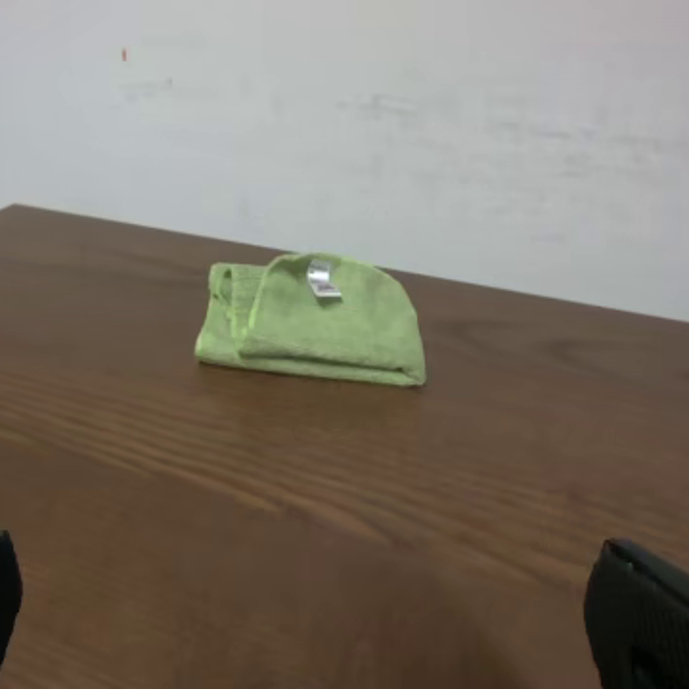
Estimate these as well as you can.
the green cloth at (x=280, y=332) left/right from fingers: left: 1.5cm
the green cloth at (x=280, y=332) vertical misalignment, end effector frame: down: 12.0cm
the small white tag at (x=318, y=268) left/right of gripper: right
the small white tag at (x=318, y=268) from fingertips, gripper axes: right: 1.4cm, down: 9.3cm and forward: 40.5cm
